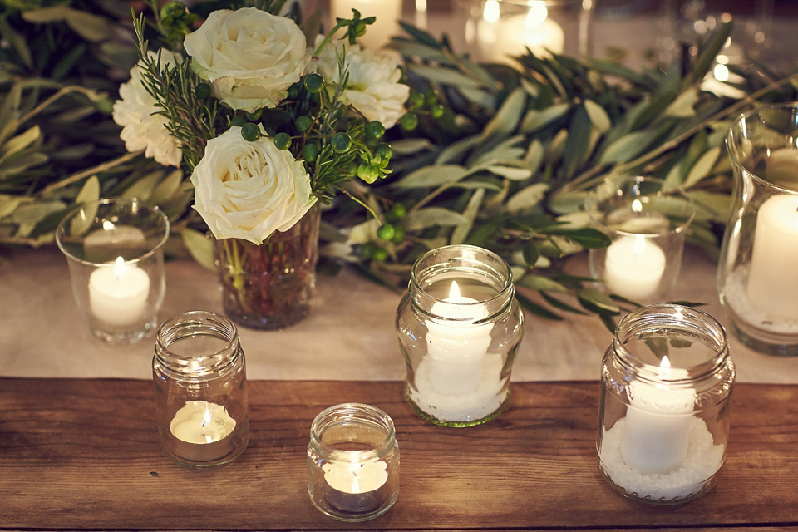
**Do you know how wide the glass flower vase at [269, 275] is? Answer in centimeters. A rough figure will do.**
~7 centimetres

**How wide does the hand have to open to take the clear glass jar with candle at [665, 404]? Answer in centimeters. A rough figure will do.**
~7 centimetres

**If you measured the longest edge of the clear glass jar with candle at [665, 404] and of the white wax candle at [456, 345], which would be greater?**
the clear glass jar with candle

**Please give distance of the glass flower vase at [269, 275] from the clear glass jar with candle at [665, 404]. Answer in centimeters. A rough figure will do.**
~27 centimetres

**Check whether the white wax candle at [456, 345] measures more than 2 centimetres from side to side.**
yep

